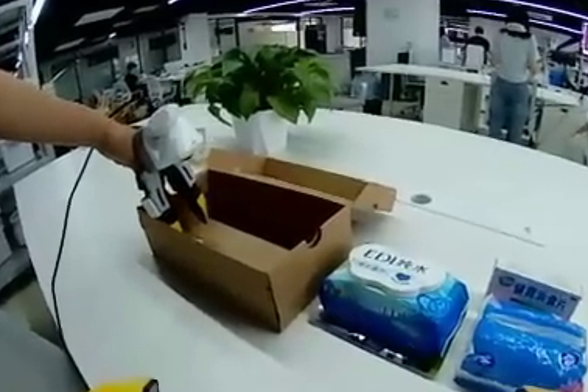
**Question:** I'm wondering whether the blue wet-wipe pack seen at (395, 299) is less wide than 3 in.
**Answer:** No

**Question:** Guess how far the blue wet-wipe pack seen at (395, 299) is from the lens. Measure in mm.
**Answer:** Roughly 311 mm

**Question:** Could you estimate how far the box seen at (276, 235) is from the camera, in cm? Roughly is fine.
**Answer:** Roughly 51 cm

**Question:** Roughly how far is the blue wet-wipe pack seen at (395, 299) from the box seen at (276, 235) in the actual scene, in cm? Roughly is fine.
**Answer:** Roughly 25 cm

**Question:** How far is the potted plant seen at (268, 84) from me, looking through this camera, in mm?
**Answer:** Roughly 711 mm

